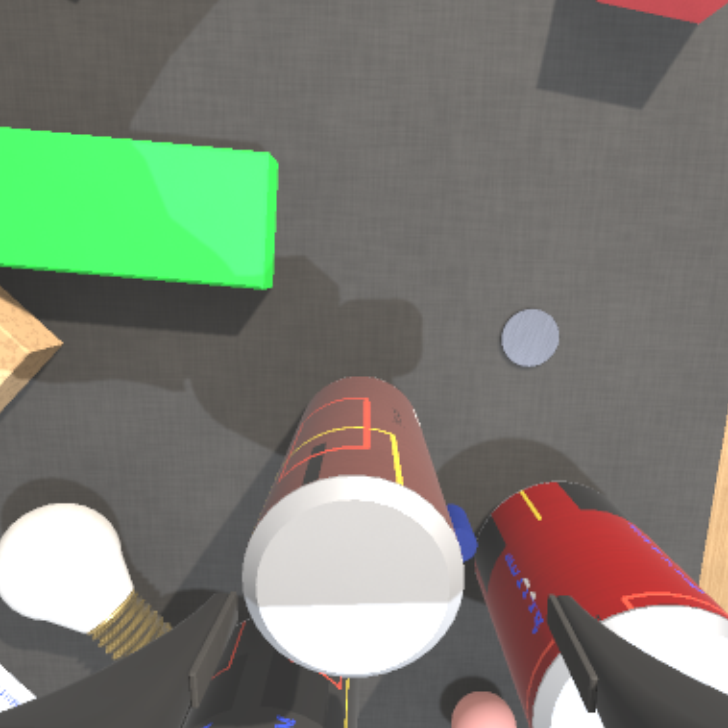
How far off is the can at [354, 538] from whoever took this picture? Answer: About 0.132 m
i need the depth for the coin at [529, 337] Answer: About 0.258 m
What's the camera's distance to the ball at [483, 727]? Answer: About 0.261 m
Could you check if the block at [110, 206] is closer to the camera than 0.09 m? Yes or no? Answer: No
How far is the can at [354, 538] to the ball at [483, 727]? Answer: About 0.190 m
Distance of the bulb at [73, 577] from the lens? Answer: About 0.233 m
What's the distance from my viewpoint to pixel [168, 335]? Answer: About 0.260 m
What's the z-distance of the cap at [463, 531] from the camera? Answer: About 0.246 m
